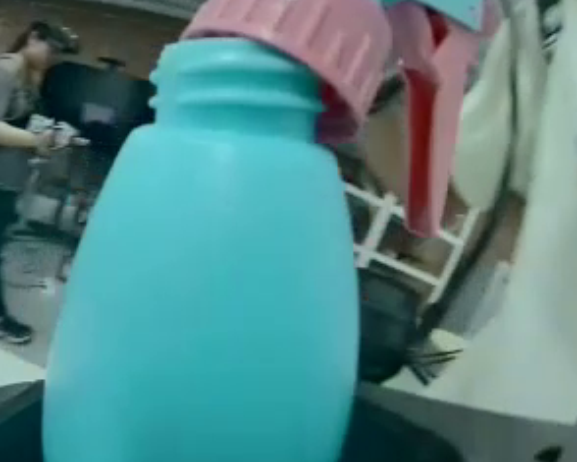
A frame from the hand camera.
Operator: Say how far the spot at pixel (67,65) is from the spot at pixel (132,107). I need it in feet. Number only.
Robot: 2.6
Operator: What's the straight distance from the spot at pixel (108,158) over to the spot at pixel (148,54)? I need it in feet. Number only.
Robot: 4.0
Operator: Is the spot at pixel (108,158) nearer to the camera than the spot at pixel (38,299), or the other way round?
Robot: spot at pixel (38,299)
Operator: I'm checking: the spot at pixel (148,54) further than 3.4 ft from the camera?
Robot: yep
